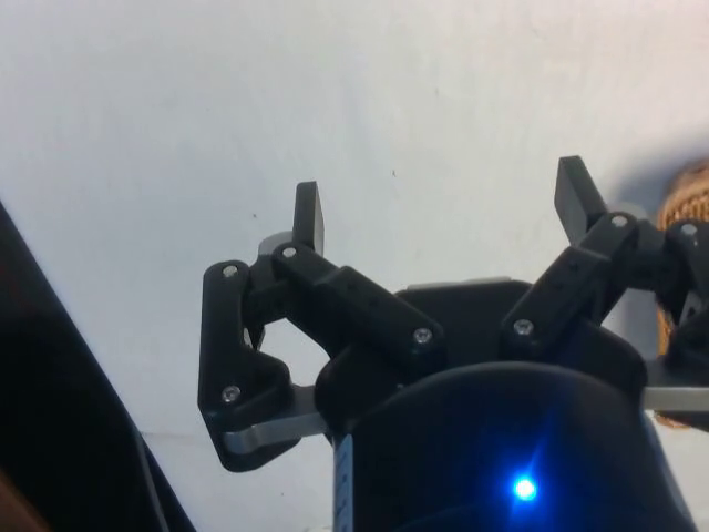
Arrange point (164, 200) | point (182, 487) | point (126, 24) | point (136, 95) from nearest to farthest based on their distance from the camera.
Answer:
point (126, 24), point (136, 95), point (164, 200), point (182, 487)

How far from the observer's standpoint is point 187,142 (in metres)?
0.479

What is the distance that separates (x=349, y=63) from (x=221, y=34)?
84 mm

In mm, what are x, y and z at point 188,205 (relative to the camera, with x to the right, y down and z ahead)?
(-128, -55, 515)

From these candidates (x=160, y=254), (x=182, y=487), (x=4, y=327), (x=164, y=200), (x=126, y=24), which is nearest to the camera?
(x=126, y=24)

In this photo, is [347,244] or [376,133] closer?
[376,133]

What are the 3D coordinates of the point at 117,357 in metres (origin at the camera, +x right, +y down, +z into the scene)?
(-0.219, 0.073, 0.621)

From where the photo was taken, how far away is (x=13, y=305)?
0.571 meters

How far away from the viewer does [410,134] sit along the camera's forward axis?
485 mm

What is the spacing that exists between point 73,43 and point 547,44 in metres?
0.306

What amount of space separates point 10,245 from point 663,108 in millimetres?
500

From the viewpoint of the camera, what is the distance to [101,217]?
0.518 meters

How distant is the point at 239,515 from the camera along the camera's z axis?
0.819m

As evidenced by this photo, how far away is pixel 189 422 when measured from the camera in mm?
692

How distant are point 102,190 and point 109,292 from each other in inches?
4.08

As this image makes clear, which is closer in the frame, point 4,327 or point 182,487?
point 4,327

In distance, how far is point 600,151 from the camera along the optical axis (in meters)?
0.505

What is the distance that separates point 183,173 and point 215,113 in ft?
0.184

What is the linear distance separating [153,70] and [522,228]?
0.996 ft

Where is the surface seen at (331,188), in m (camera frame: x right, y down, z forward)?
(-0.019, -0.068, 0.512)

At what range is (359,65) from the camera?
44.9 cm

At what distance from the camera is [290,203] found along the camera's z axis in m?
0.518

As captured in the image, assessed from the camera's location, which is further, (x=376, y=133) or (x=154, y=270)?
(x=154, y=270)
